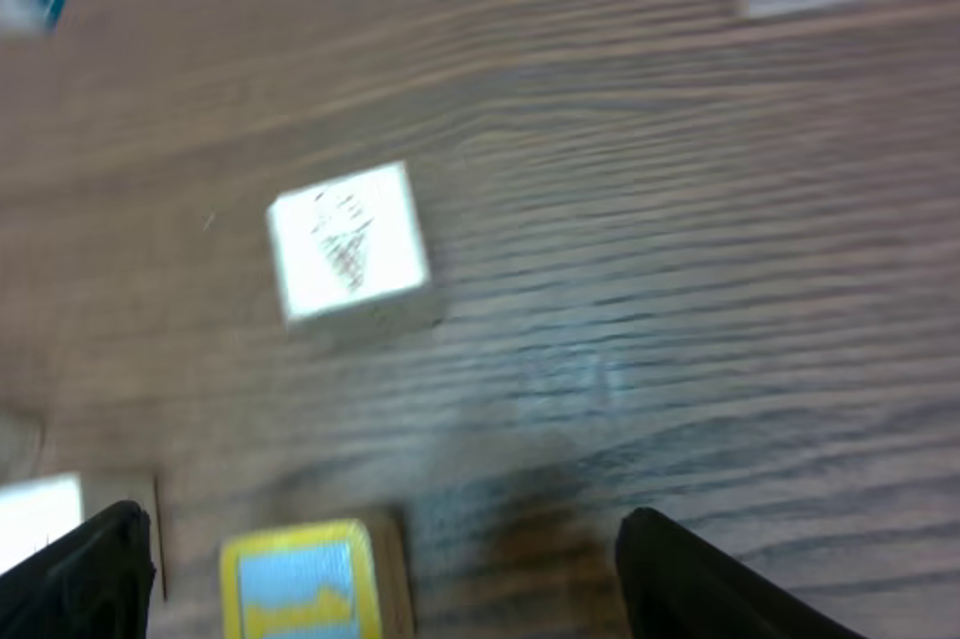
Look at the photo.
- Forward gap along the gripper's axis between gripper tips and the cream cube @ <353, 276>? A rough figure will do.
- 4 cm
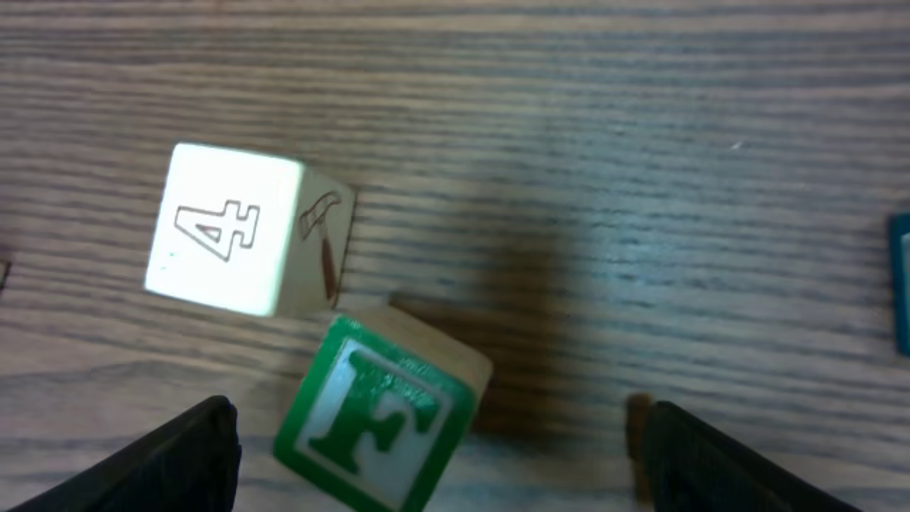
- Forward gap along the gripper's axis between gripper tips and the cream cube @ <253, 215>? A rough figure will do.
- 1 cm
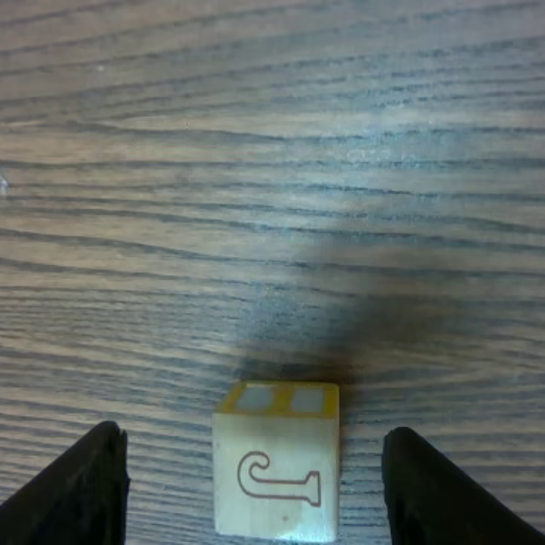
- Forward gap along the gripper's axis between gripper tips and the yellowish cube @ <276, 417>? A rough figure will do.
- 2 cm
